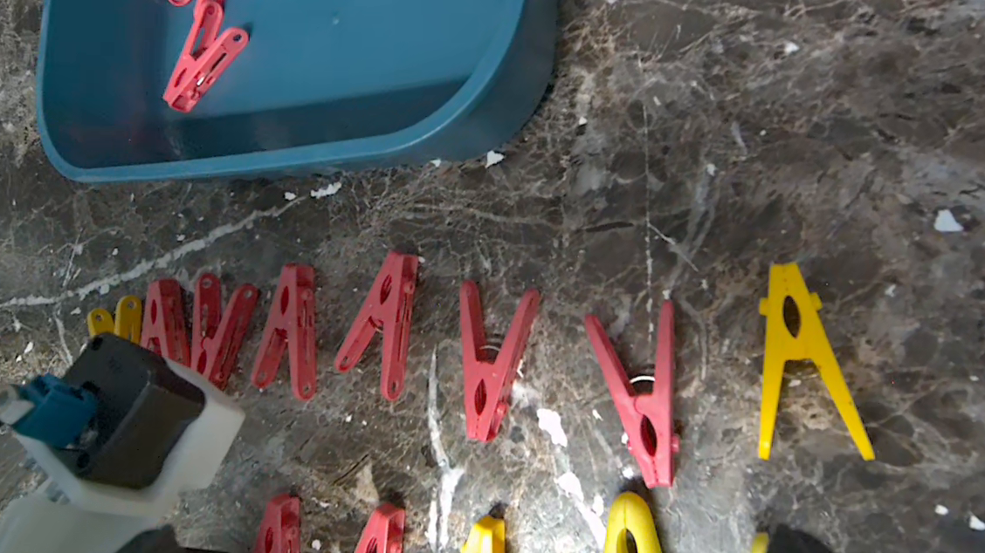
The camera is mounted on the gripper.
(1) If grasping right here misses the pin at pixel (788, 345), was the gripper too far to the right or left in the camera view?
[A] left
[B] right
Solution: [A]
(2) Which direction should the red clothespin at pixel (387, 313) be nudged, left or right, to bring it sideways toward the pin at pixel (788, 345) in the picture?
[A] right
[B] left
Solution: [A]
